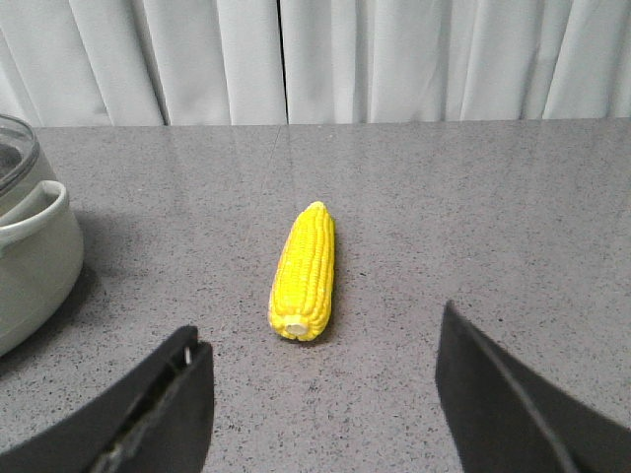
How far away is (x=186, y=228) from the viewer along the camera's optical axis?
0.547 metres

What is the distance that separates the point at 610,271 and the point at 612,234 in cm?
6.5

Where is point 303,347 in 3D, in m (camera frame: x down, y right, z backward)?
(0.100, -0.008, -0.398)

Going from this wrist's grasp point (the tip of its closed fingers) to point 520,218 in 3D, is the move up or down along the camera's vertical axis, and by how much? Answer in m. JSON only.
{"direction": "up", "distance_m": 0.039}

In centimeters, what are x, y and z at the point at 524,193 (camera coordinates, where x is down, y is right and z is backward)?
(-3.7, 24.8, -57.3)

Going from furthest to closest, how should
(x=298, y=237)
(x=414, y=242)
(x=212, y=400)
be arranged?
(x=414, y=242) → (x=298, y=237) → (x=212, y=400)

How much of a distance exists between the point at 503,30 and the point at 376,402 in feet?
1.778

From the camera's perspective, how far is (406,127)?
74.0 cm

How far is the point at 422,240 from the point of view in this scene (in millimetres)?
507

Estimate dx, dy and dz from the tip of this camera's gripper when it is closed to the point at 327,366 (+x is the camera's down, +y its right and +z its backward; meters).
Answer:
(0.079, 0.009, -0.265)

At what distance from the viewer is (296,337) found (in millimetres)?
395

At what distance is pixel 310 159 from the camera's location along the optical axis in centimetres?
67.0

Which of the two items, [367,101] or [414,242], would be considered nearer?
[414,242]

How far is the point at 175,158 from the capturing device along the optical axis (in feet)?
2.267

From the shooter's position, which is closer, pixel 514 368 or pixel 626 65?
pixel 514 368

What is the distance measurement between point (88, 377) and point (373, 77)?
54.5 cm

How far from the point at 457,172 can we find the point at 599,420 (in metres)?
0.576

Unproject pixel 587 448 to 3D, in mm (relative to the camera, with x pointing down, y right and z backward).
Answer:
(29, 36, -64)

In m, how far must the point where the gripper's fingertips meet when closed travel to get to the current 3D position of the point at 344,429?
0.246

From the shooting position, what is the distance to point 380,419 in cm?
34.2

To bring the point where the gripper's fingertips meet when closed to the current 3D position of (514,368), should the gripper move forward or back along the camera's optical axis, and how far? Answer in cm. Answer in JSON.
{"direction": "back", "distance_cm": 2.9}

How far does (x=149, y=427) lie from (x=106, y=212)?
1.805 feet

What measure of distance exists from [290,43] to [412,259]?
383mm

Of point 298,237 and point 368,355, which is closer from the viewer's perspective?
point 368,355

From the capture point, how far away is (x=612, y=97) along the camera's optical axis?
0.716 meters

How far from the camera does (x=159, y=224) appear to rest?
1.822 feet

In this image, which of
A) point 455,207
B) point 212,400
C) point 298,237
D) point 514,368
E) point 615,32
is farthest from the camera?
point 615,32
